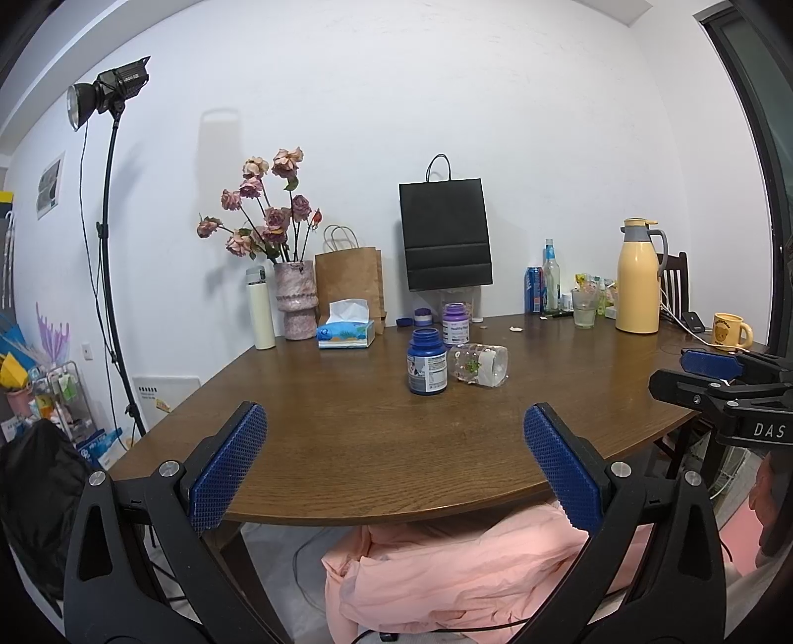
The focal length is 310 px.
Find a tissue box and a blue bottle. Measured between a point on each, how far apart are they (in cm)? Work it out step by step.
Tissue box: pixel (334, 334), depth ≈ 76.3 cm
Blue bottle: pixel (425, 351), depth ≈ 46.4 cm
Difference across the image ≈ 19.8 cm
Depth difference = 76.3 - 46.4 = 29.9 cm
Straight-line distance = √(difference across the image² + depth difference²) = √(19.8² + 29.9²) = 35.9 cm
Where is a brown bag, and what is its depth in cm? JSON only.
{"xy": [351, 271], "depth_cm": 91.0}
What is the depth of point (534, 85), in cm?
87.9
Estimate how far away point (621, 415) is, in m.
0.316
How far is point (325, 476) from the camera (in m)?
0.291
